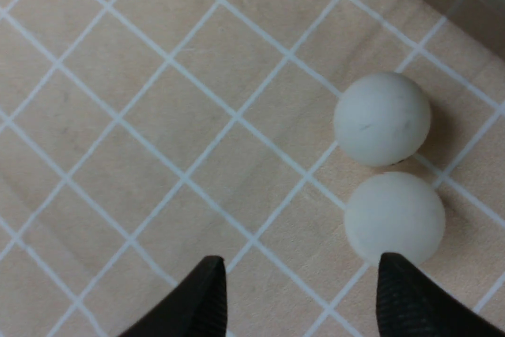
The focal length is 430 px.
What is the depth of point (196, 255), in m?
0.207
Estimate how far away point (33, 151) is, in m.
0.225
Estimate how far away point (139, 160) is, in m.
0.217
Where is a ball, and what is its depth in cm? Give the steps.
Pixel: (382, 120)
Opposite edges: (334, 127), (429, 111)
Size in pixels = √((429 − 334)² + (127 − 111)²) = 96 px
Actual size ≈ 3.8 cm
Distance = focal length × actual size / size in pixels = 430 × 3.8 / 96 = 17.0 cm
